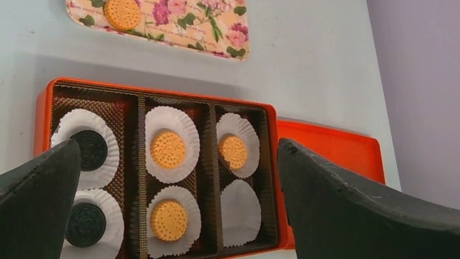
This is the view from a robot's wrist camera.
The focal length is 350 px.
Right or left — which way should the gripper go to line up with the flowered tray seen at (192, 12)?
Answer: right
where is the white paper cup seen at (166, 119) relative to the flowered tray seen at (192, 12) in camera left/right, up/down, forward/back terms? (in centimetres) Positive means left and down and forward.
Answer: (3.7, 16.1, -8.4)
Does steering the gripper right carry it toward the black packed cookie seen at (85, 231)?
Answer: No.
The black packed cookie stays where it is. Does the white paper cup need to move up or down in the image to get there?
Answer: down
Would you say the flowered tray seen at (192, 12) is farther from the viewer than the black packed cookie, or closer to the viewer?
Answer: farther
